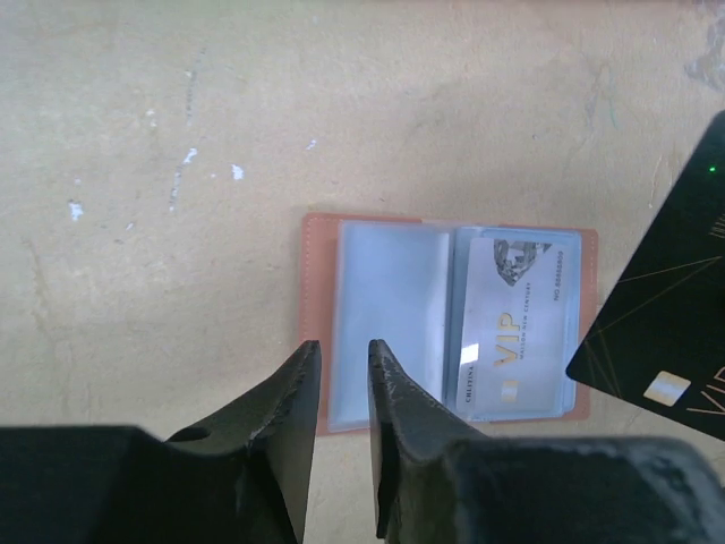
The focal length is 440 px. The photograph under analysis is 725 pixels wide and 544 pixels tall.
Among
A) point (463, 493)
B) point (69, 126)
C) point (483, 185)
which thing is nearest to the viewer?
point (463, 493)

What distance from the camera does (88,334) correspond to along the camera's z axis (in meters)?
0.19

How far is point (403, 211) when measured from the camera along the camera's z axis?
0.716ft

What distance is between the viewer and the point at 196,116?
0.650 feet

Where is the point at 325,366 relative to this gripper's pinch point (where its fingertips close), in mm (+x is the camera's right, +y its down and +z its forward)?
(-12, 19, 66)

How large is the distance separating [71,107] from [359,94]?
12.7cm

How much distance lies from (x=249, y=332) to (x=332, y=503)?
9.5 centimetres

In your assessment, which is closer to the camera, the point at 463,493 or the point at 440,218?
the point at 463,493

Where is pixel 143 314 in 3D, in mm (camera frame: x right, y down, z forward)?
(-101, 17, 197)

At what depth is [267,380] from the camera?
4.10 inches

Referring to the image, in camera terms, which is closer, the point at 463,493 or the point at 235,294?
the point at 463,493

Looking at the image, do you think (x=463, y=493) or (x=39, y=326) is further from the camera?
(x=39, y=326)

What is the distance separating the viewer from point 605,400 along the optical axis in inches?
9.64

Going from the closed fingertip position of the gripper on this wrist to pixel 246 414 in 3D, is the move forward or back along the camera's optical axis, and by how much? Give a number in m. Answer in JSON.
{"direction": "back", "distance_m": 0.065}

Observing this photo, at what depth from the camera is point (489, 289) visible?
0.22m

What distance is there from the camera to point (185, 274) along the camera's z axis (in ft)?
0.66

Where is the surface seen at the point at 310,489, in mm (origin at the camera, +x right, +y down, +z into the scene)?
(-28, 105, 216)

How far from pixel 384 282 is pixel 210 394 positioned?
0.319ft

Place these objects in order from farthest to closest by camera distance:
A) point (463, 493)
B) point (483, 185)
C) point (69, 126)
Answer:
point (483, 185)
point (69, 126)
point (463, 493)

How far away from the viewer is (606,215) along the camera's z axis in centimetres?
24.0

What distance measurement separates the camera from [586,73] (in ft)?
0.77

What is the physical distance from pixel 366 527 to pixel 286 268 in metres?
0.14

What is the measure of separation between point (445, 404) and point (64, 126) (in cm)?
21.6

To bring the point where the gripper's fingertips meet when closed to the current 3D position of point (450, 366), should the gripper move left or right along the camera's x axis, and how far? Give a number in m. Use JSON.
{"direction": "right", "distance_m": 0.049}

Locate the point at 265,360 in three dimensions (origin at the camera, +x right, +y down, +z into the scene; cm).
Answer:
(-4.9, 4.0, 20.9)

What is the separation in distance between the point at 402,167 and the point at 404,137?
0.57 inches

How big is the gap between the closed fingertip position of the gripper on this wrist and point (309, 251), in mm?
75
